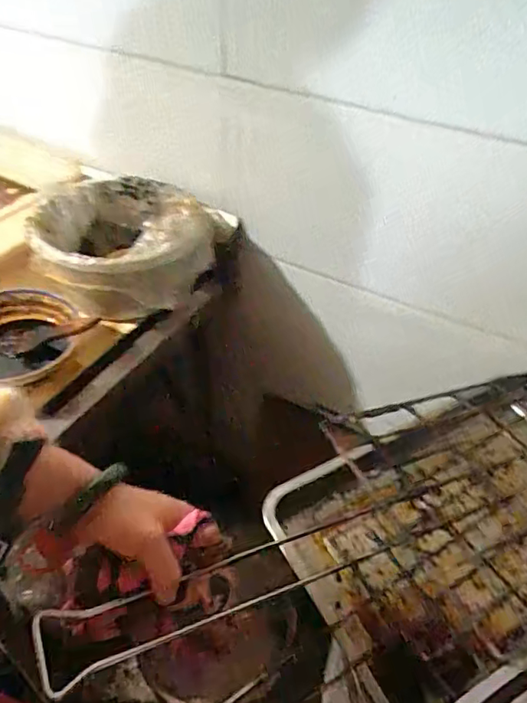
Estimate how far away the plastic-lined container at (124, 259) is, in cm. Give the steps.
Edge pixels: (27, 242), (214, 242)
Real span ≈ 33.6 cm
Span in the image = 214 - 27 = 187 px
Focal length ≈ 530 px
Distance from the camera = focal length · real span / span in the image = 530 · 33.6 / 187 = 95.2 cm
